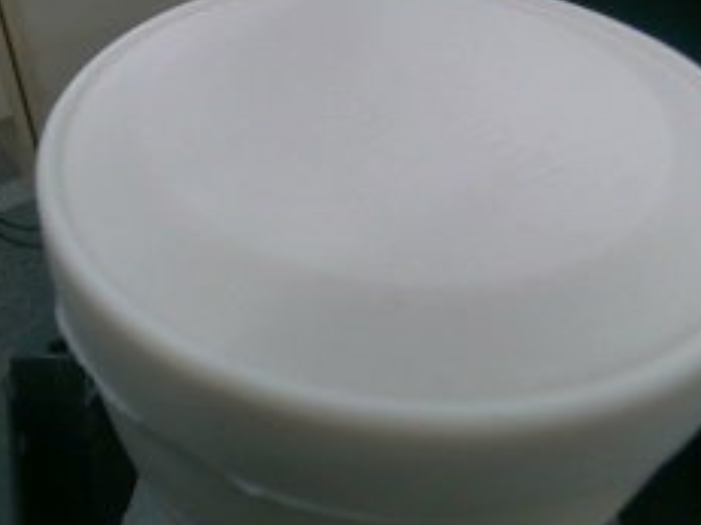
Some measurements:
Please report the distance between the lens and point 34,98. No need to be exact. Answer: 53 in.
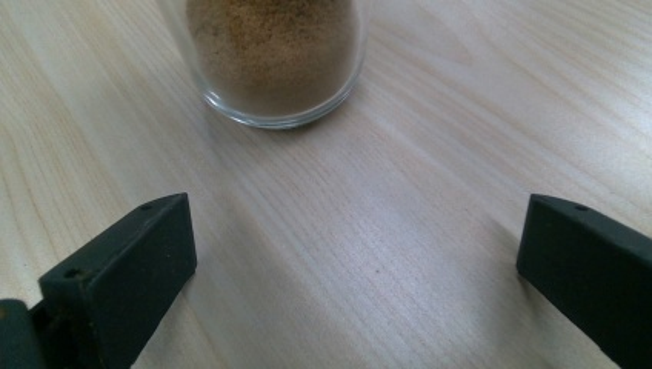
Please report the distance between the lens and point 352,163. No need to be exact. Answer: 3 in.
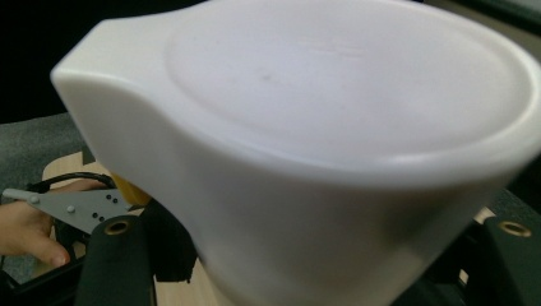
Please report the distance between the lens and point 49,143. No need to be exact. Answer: 48 in.
